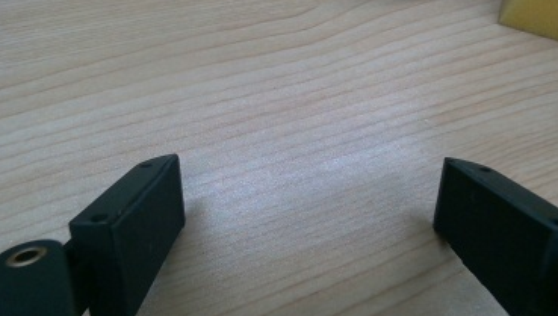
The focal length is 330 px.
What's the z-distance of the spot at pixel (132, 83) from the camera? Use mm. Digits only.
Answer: 128
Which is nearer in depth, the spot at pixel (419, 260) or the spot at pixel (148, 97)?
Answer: spot at pixel (419, 260)
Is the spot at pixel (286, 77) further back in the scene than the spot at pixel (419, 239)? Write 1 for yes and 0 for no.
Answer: 1
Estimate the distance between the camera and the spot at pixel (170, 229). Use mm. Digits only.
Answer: 81
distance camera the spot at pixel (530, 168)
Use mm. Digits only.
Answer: 113
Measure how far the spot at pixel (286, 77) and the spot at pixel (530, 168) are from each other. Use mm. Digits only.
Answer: 93
